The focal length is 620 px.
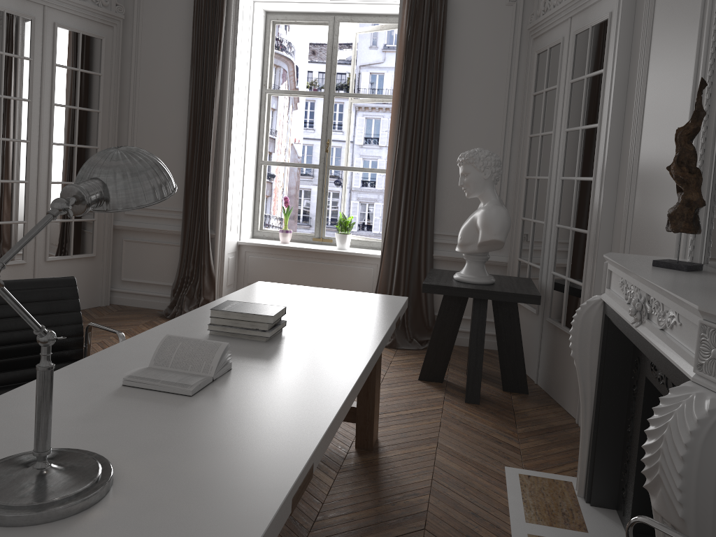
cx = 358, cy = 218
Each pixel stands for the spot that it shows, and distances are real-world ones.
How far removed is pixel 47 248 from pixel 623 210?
457cm

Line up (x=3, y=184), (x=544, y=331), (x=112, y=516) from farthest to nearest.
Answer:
(x=3, y=184), (x=544, y=331), (x=112, y=516)

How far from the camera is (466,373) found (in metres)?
4.64

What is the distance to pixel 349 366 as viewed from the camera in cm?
217

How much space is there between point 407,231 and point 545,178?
1276 millimetres

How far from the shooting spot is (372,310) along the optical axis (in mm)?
3117

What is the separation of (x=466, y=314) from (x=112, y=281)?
11.2 feet

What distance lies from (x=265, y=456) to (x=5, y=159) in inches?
176

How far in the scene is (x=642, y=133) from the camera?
3422 millimetres

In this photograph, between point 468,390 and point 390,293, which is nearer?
point 468,390

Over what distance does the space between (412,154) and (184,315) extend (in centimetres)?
306

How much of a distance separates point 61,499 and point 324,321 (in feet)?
5.59

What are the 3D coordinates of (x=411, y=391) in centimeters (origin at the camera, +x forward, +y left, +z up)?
(417, -36, -117)

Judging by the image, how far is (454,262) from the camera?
5.42m

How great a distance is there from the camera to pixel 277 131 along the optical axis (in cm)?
916

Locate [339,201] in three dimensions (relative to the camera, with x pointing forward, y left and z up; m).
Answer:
(9.20, 0.28, 0.25)

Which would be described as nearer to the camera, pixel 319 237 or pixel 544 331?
pixel 544 331

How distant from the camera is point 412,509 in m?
2.67

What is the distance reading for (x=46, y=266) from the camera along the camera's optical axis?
5345 mm

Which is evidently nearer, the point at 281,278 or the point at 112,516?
the point at 112,516

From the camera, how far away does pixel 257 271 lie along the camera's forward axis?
614 centimetres

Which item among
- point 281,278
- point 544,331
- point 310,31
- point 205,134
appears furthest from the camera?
point 310,31

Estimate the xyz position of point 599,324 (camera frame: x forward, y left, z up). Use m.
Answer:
(2.82, -1.10, -0.49)
